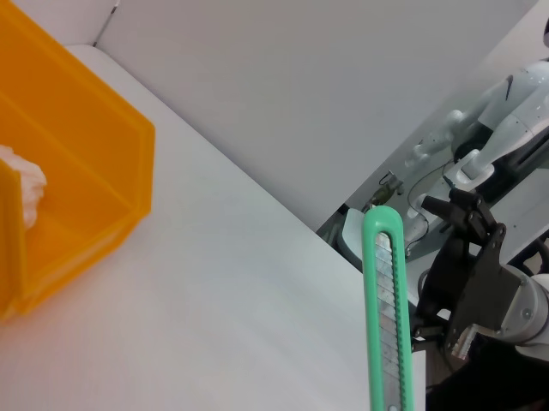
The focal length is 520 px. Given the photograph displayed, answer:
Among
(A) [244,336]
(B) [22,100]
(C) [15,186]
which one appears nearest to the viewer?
(C) [15,186]

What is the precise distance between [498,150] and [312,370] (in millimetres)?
1393

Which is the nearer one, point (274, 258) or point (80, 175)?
point (80, 175)

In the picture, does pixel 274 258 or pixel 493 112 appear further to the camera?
pixel 493 112

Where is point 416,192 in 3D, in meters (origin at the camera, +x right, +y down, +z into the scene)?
(0.530, -0.056, 1.876)

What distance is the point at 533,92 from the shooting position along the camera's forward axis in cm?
168.4

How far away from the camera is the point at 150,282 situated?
44.4cm

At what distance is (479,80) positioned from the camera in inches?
85.49

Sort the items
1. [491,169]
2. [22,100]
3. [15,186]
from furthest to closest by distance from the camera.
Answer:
[491,169] > [22,100] > [15,186]

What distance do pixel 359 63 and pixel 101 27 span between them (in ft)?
1.14

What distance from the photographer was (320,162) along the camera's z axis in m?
0.71

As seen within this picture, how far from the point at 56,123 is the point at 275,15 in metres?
0.35

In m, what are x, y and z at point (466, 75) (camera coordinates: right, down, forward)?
(0.236, -0.158, 0.630)

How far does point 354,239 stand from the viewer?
2.05 m

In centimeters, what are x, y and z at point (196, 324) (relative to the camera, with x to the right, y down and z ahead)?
(-6.1, 9.9, 44.1)

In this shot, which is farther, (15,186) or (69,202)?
(69,202)

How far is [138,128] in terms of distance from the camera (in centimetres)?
37.9

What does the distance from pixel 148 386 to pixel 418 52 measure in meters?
0.48

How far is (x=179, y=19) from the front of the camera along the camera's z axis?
2.239 ft

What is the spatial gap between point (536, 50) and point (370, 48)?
5.824 feet

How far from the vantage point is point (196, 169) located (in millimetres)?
632

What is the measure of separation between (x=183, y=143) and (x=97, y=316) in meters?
0.32

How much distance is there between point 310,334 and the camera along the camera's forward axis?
1.757ft
